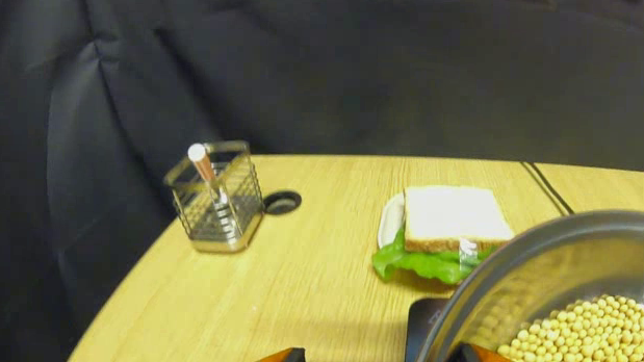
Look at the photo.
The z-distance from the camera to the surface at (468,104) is 47 cm.
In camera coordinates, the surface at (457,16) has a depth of 39 cm.
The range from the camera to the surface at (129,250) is 60 cm.
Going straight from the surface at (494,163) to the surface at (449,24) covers 27 cm.
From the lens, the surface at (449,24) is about 40 cm away.
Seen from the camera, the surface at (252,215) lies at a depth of 39 cm.
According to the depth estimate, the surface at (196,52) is 55 cm from the camera.
